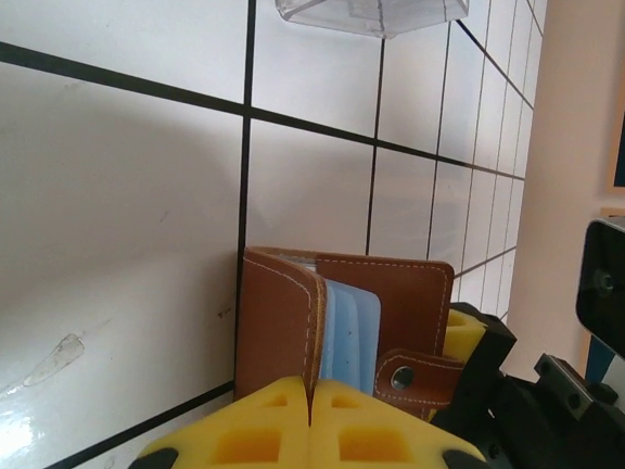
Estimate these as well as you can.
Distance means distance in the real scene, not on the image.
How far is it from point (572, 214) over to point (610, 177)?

Approx. 7.0 centimeters.

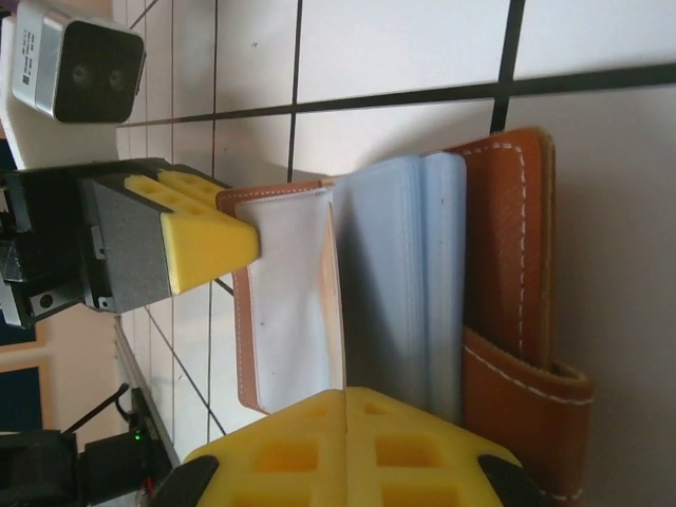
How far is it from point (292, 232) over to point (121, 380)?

Approx. 63.5 centimeters.

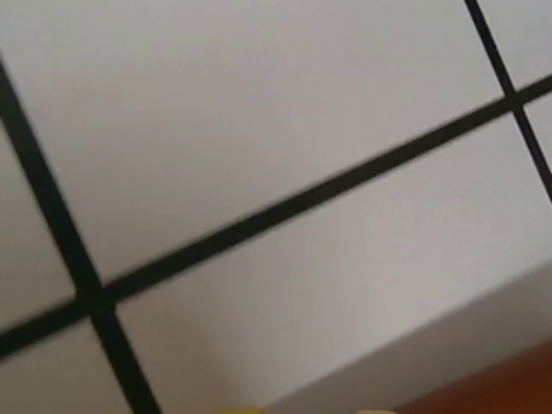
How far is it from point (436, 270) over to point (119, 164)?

Approx. 6.3 centimeters.

